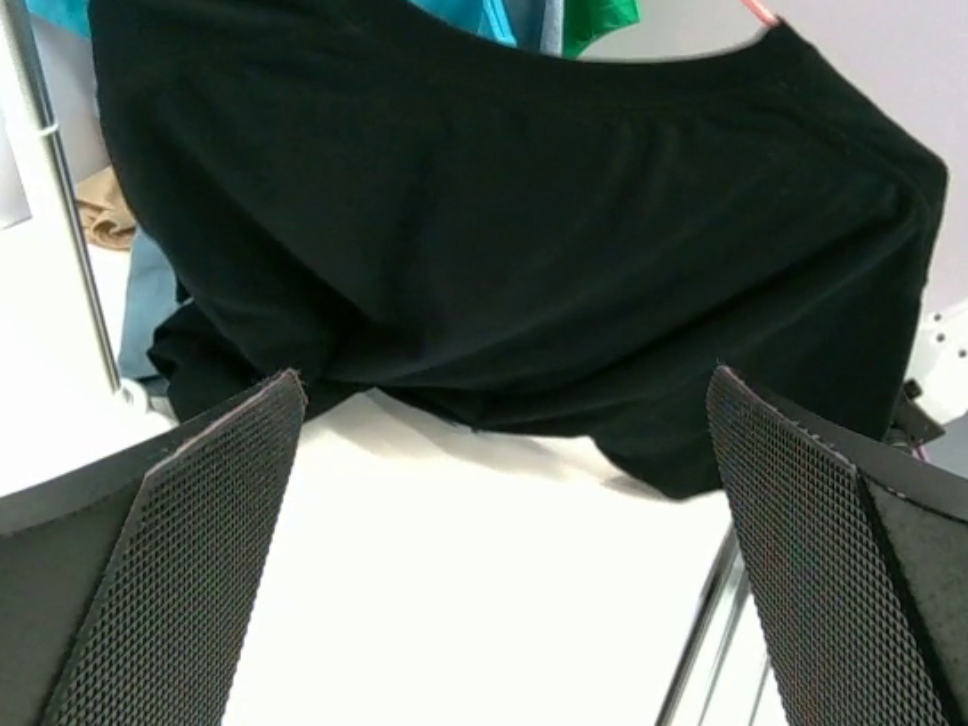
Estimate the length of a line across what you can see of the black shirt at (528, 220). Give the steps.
True size ≈ 42.4 cm
Endpoints: (111, 153), (924, 285)
Size in the image = √((924 - 111)² + (285 - 153)²) = 824 px
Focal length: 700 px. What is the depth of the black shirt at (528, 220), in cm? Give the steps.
Depth = focal length · true size / size in the image = 700 · 42.4 / 824 = 36.0 cm
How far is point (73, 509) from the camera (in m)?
0.08
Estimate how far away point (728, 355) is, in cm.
41.4
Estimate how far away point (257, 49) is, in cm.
29.7
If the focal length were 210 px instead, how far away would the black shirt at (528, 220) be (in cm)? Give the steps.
Depth = focal length · true size / size in the image = 210 · 42.4 / 824 = 10.8 cm
